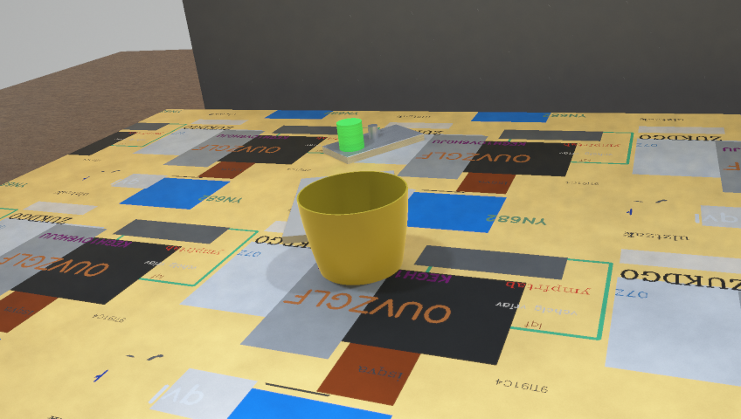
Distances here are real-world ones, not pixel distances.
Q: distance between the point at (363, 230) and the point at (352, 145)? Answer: 356 millimetres
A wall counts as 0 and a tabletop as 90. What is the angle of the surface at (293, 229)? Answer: 90 deg
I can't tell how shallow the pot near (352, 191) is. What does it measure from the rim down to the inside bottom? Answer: 72 millimetres
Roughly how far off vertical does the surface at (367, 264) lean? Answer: 11 deg
